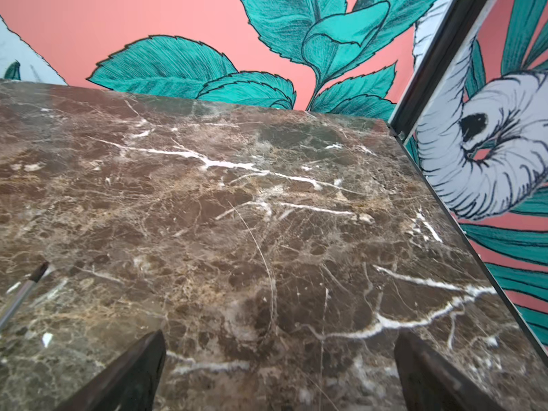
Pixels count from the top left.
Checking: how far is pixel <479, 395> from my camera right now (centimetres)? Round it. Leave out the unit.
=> 6
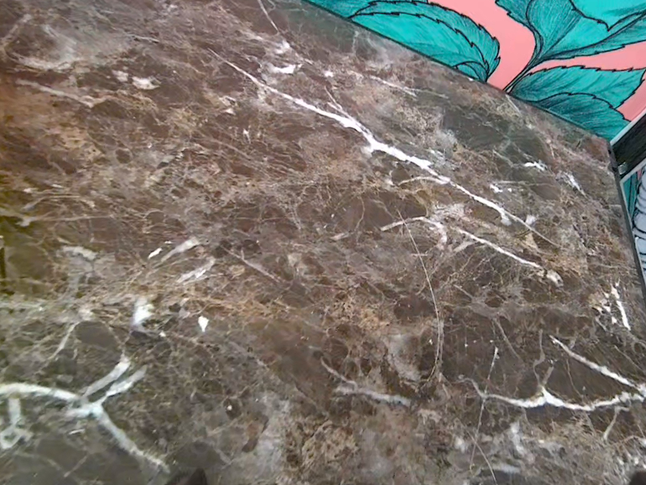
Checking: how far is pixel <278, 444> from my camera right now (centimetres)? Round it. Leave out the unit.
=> 23
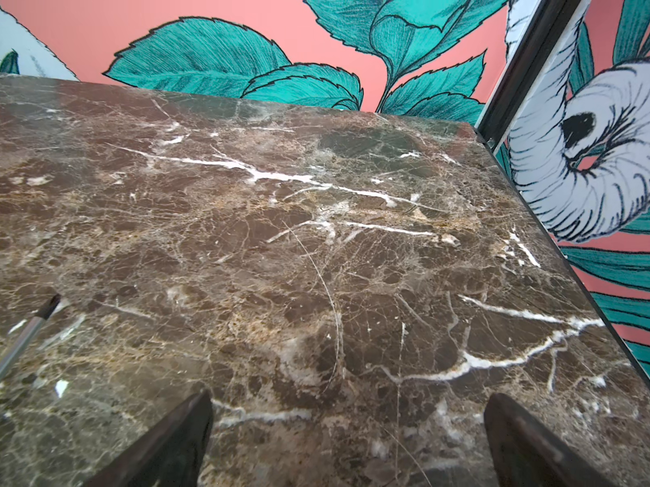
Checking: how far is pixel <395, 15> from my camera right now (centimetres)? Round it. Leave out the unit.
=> 33
